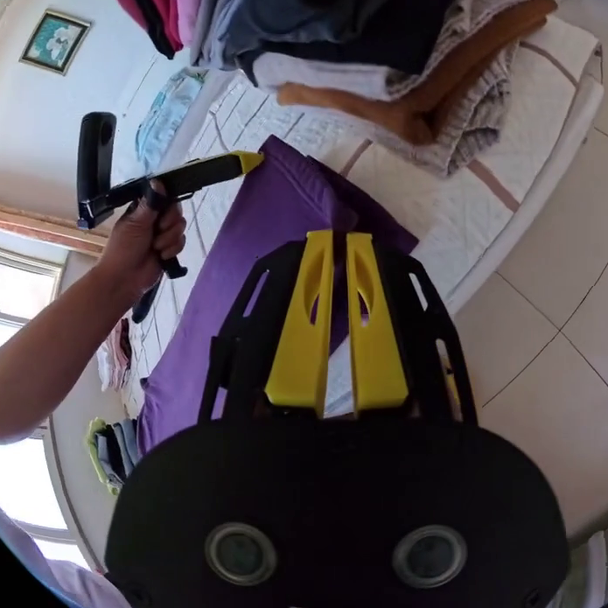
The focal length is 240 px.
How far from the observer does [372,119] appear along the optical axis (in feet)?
0.53

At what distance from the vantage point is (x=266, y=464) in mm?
49

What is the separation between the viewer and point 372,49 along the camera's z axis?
96 millimetres

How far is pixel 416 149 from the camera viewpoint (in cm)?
17.0

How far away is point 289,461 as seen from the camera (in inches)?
1.94

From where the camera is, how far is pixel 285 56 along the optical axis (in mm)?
137

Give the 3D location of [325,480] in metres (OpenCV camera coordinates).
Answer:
(0.003, 0.038, 0.046)

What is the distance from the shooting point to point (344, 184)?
0.778ft

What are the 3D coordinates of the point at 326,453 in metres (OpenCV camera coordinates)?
(0.004, 0.033, 0.049)

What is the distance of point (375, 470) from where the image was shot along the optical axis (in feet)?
0.15

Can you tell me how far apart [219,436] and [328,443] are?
1.03 inches

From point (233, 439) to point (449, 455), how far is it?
0.05m

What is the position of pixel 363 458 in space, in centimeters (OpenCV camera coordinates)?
(1.2, 3.4, 4.8)

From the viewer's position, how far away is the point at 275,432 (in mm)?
54
